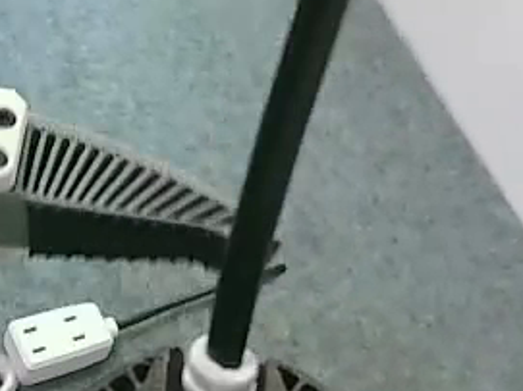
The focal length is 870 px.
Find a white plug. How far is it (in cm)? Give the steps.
Location: (58, 341)
Endpoints: (54, 311), (70, 372)
Size in pixels = √((70 − 54)² + (372 − 311)²) = 63 px
Real size ≈ 3.3 cm
Distance from the camera = focal length × real size ÷ size in pixels = 870 × 3.3 ÷ 63 = 45.6 cm
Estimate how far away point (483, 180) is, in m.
0.696
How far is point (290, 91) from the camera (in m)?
0.109
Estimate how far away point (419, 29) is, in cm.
77.4
